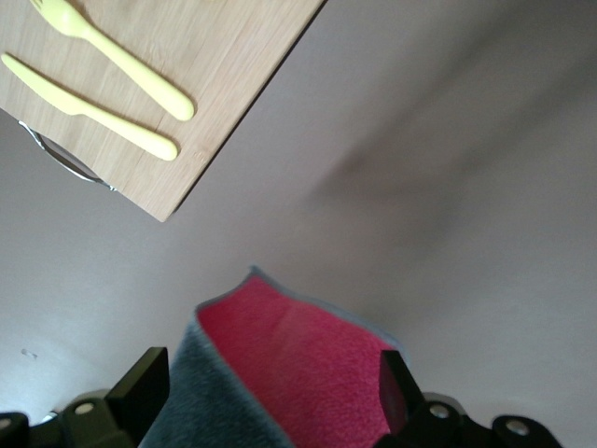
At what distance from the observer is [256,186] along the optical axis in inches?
14.23

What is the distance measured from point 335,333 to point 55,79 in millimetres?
337

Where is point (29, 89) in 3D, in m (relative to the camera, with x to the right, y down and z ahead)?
(-0.257, -0.129, 0.339)

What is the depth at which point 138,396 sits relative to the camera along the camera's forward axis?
4.80 inches

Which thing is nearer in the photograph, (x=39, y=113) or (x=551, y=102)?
(x=551, y=102)

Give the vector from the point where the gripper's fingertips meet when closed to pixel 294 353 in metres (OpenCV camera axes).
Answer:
(0.007, 0.007, 0.025)

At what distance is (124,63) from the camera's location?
0.988ft

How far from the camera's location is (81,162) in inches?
15.17

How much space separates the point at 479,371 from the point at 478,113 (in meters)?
0.329

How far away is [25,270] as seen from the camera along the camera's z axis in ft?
1.695

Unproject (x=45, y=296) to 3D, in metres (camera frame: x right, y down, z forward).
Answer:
(-0.390, 0.108, 0.545)

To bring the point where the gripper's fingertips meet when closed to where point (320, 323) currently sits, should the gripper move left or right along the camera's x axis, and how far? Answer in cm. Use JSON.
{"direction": "right", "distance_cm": 2.2}

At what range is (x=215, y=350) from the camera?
0.179 metres

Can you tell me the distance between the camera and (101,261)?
472 mm

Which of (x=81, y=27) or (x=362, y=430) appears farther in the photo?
(x=81, y=27)

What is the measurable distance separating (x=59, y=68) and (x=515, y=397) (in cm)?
63.0

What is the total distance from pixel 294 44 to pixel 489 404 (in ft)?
1.648

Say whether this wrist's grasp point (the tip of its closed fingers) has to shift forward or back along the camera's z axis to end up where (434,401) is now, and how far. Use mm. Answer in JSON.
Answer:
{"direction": "back", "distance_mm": 55}

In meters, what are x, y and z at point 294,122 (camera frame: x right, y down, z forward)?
(-0.006, -0.090, 0.318)

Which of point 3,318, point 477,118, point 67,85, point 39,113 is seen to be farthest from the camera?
point 3,318

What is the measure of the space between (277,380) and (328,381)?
0.026m

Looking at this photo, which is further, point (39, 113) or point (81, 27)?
point (39, 113)

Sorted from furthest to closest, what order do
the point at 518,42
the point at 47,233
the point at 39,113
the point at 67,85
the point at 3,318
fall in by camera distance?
the point at 3,318 > the point at 47,233 > the point at 39,113 > the point at 67,85 > the point at 518,42

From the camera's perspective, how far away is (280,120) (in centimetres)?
31.9

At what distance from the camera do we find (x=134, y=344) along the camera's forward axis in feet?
1.862

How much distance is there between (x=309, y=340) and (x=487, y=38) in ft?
0.792

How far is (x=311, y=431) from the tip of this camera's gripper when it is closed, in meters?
0.035
